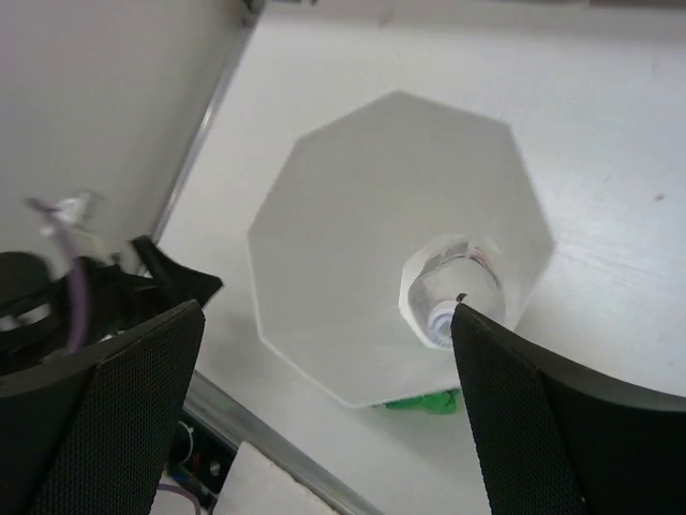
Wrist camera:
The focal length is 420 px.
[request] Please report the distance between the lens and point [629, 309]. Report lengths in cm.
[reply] Roughly 45.1 centimeters from the viewpoint.
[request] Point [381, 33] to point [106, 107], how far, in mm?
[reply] Approximately 474 millimeters.
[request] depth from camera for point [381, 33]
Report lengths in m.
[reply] That's 0.657 meters.
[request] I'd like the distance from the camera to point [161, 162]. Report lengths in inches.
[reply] Roughly 32.7 inches from the viewpoint.
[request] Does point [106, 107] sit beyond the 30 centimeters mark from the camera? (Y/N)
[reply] Y.
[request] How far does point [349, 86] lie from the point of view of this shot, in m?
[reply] About 0.665 meters.
